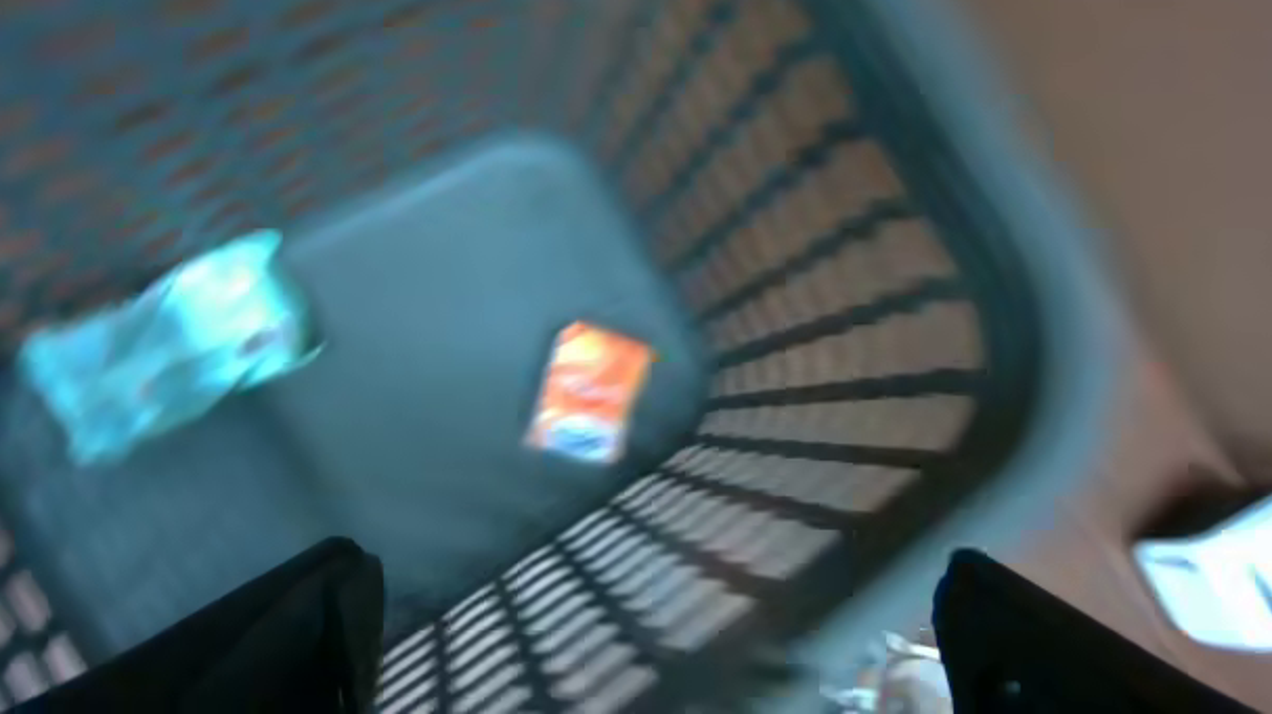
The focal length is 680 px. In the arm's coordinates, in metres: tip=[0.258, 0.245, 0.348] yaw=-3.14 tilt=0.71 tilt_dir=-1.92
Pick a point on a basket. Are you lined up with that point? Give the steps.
Basket: pixel (621, 145)
Going straight down, the gripper lands at: (495, 502)
Error right in the image ≈ 0.055 m
Error up in the image ≈ 0.204 m
Image right, in the arm's axes = (cos(yaw), sin(yaw)) = (cos(-3.14), sin(-3.14)) = (-1.000, -0.002)
Image up, in the arm's axes = (-sin(yaw), cos(yaw)) = (0.002, -1.000)
Move = error right × image right + error up × image up = 0.055 × (-1.000, -0.002) + 0.204 × (0.002, -1.000) = (-0.055, -0.204) m
Target = tip + move = (0.258, 0.245) + (-0.055, -0.204) = (0.203, 0.041) m
Distance to move = √((-0.055)² + (-0.204)²) = 0.211 m
Lined up (within 0.02 m)? 0.211 ≥ 0.02, so no
